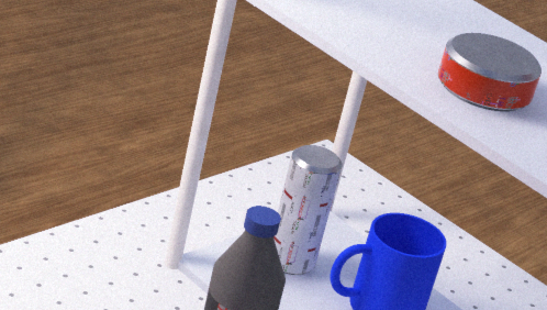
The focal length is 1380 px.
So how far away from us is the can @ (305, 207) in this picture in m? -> 1.41
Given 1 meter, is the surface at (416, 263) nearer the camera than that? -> No.
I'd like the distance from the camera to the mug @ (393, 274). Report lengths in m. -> 1.37
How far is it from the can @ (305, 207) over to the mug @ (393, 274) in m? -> 0.11
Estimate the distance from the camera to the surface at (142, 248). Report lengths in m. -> 1.46
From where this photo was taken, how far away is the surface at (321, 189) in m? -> 1.40
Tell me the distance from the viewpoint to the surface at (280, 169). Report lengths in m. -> 1.66
